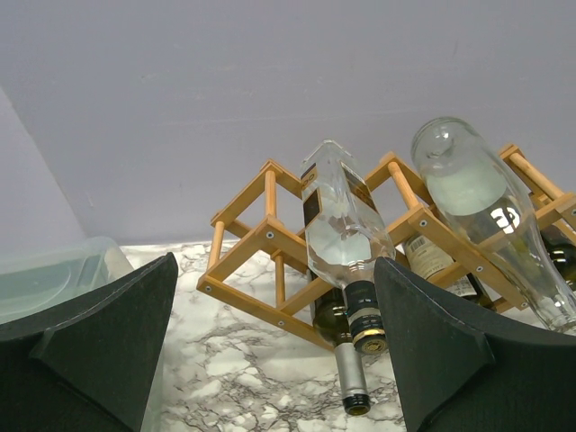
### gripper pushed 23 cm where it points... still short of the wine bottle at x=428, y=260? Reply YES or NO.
NO

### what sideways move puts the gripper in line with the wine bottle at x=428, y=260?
About 18.9 cm right.

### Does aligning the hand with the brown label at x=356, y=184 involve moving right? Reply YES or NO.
YES

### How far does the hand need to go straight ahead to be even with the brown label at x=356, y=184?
About 19.3 cm along the axis.

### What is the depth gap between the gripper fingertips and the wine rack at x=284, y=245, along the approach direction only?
Still 12.7 cm.

